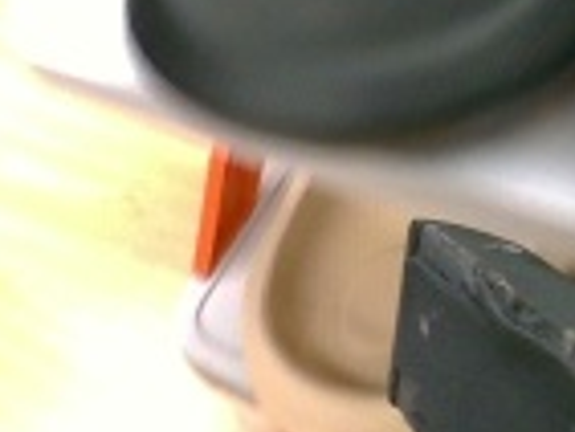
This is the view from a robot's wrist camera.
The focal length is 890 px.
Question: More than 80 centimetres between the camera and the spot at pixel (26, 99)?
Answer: No.

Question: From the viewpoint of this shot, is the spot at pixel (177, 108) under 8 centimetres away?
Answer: No.

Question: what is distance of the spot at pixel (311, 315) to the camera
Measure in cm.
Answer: Approx. 28.0 centimetres.

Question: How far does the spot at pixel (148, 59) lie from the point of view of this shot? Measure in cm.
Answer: Approx. 18.2 centimetres.

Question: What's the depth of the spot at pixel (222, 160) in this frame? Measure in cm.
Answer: Approx. 31.8 centimetres.

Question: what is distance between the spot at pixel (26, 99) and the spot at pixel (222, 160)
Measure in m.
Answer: Approx. 0.152 metres.

